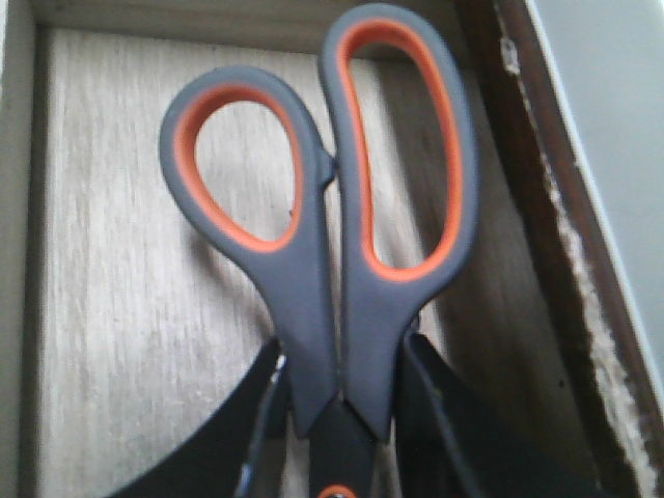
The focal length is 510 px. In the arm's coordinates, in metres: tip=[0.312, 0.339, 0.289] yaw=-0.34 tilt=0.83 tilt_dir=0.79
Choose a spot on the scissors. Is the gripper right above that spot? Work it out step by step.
Scissors: at (342, 396)
Going straight down, the gripper lands at: (341, 377)
Gap right in the picture ≈ -0.008 m
Gap up in the picture ≈ -0.006 m
Picture right, in the arm's axes = (cos(yaw), sin(yaw)) = (cos(-0.34), sin(-0.34)) = (0.943, -0.333)
Picture up, in the arm's axes = (-sin(yaw), cos(yaw)) = (0.333, 0.943)
Move = gap right · picture right + gap up · picture up = -0.008 · (0.943, -0.333) + (-0.006) · (0.333, 0.943) = (-0.010, -0.003) m
New position = tip + move = (0.312, 0.339) + (-0.010, -0.003) = (0.302, 0.336) m
Length of the move = √((-0.010)² + (-0.003)²) = 0.010 m
Lined up (within 0.02 m)? 0.010 < 0.02, so yes
